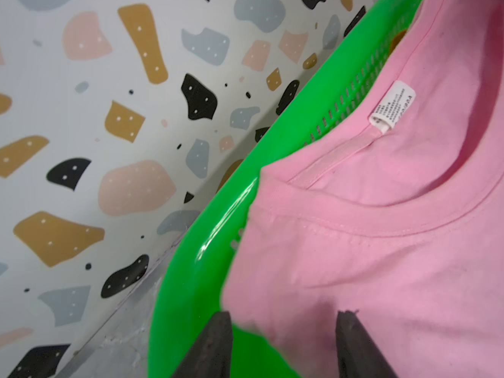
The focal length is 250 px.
### Compared with the jaws, is the pink t-shirt at pixel (440, 277) on the left or the right?
right

### How much do the fingers need to go left or right to get in line with the basket at pixel (199, 242), in inches? Number only. Count left as positive.
+1.8

### How far forward along the tool axis does the basket at pixel (199, 242) sit relative to the gripper's fingertips, in inches? Number only.
1.5

### How much more must the gripper move forward for its fingers to be level with the pink t-shirt at pixel (440, 277), in inches? Number only.
0.7

